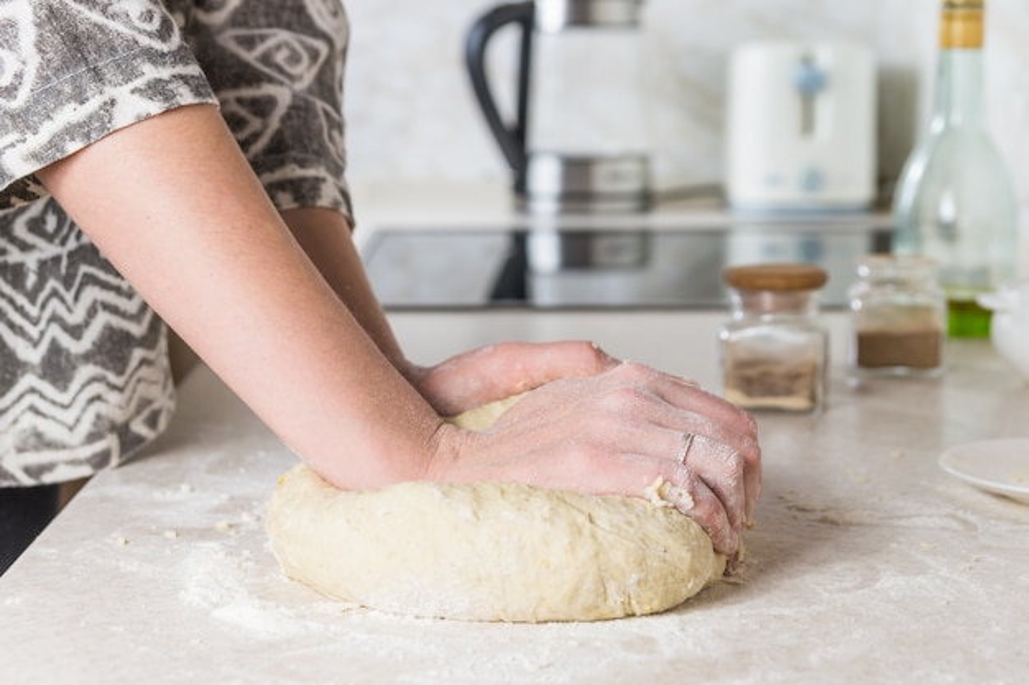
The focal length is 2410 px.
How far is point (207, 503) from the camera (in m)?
1.542
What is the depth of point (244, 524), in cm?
150.0
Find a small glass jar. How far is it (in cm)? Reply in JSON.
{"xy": [775, 339], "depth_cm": 173.5}
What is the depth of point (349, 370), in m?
1.387
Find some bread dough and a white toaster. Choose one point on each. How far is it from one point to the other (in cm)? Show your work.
Bread dough: pixel (487, 547), depth ≈ 134.6 cm
White toaster: pixel (801, 127), depth ≈ 269.8 cm
Difference across the image ≈ 48.9 cm
Depth difference = 269.8 − 134.6 = 135.2 cm
Total distance = √(difference across the image² + depth difference²) = √(48.9² + 135.2²) = 143.8 cm
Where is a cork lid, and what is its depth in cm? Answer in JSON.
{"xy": [775, 276], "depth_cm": 173.0}
